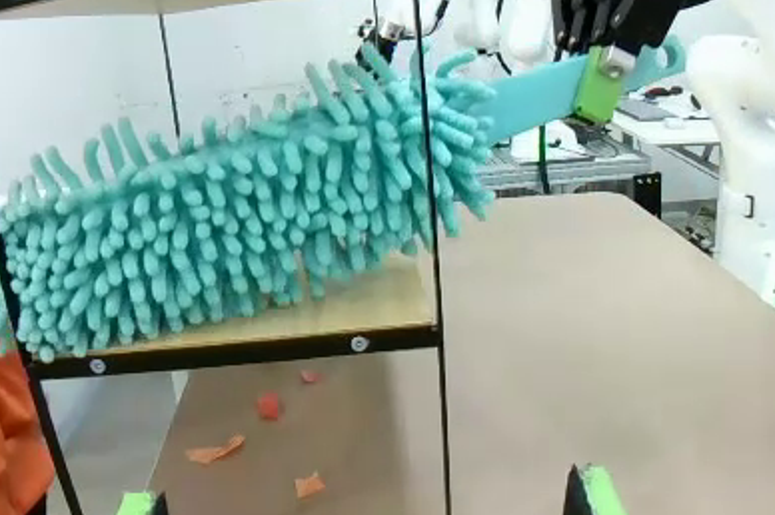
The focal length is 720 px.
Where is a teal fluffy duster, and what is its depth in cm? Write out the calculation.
Pixel: (284, 200)
Endpoints: (8, 269), (484, 132)
Size in pixels = √((484 − 8)² + (269 − 132)²) = 495 px
Physical size ≈ 23.9 cm
Depth = focal length × physical size ÷ size in pixels = 720 × 23.9 ÷ 495 = 34.8 cm
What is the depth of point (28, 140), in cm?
241.9
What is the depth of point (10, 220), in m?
0.321
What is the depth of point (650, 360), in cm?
59.0
